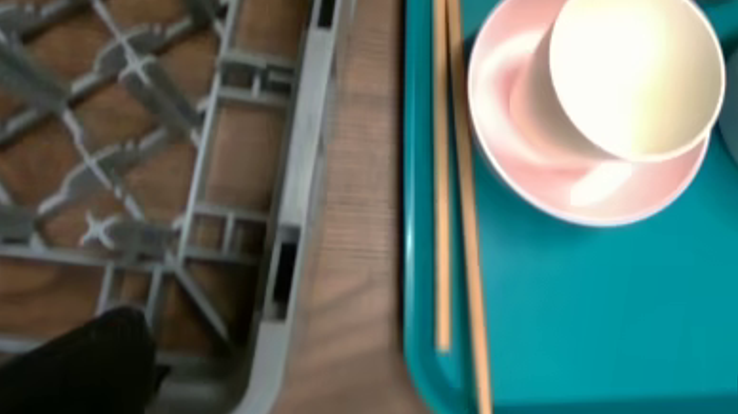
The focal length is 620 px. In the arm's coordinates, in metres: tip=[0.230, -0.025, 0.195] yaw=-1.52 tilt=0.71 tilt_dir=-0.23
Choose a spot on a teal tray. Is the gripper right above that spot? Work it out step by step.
Teal tray: pixel (624, 304)
Going straight down, the gripper lands at: (347, 287)
Offset right in the picture ~ 0.141 m
Offset up in the picture ~ -0.009 m
Picture right, in the arm's axes = (cos(yaw), sin(yaw)) = (cos(-1.52), sin(-1.52)) = (0.051, -0.999)
Picture up, in the arm's axes = (-sin(yaw), cos(yaw)) = (0.999, 0.051)
Move = offset right * picture right + offset up * picture up = 0.141 * (0.051, -0.999) + (-0.009) * (0.999, 0.051) = (-0.002, -0.141) m
New position = tip + move = (0.230, -0.025) + (-0.002, -0.141) = (0.228, -0.166) m
Distance to move = sqrt((-0.002)**2 + (-0.141)**2) = 0.141 m
Lined up (within 0.02 m)? 0.141 >= 0.02, so no
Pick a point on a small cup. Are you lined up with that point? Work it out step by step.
Small cup: pixel (621, 82)
Going straight down, the gripper lands at: (347, 287)
Offset right in the picture ~ 0.098 m
Offset up in the picture ~ 0.082 m
Picture right, in the arm's axes = (cos(yaw), sin(yaw)) = (cos(-1.52), sin(-1.52)) = (0.051, -0.999)
Picture up, in the arm's axes = (-sin(yaw), cos(yaw)) = (0.999, 0.051)
Move = offset right * picture right + offset up * picture up = 0.098 * (0.051, -0.999) + 0.082 * (0.999, 0.051) = (0.087, -0.094) m
New position = tip + move = (0.230, -0.025) + (0.087, -0.094) = (0.317, -0.119) m
Distance to move = sqrt(0.087**2 + (-0.094)**2) = 0.128 m
Lined up (within 0.02 m)? 0.128 >= 0.02, so no
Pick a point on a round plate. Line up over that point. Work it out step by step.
Round plate: pixel (611, 194)
Going straight down, the gripper lands at: (347, 287)
Offset right in the picture ~ 0.120 m
Offset up in the picture ~ 0.044 m
Picture right, in the arm's axes = (cos(yaw), sin(yaw)) = (cos(-1.52), sin(-1.52)) = (0.051, -0.999)
Picture up, in the arm's axes = (-sin(yaw), cos(yaw)) = (0.999, 0.051)
Move = offset right * picture right + offset up * picture up = 0.120 * (0.051, -0.999) + 0.044 * (0.999, 0.051) = (0.050, -0.118) m
New position = tip + move = (0.230, -0.025) + (0.050, -0.118) = (0.280, -0.143) m
Distance to move = sqrt(0.050**2 + (-0.118)**2) = 0.128 m
Lined up before the move (within 0.02 m)? 0.128 >= 0.02, so no
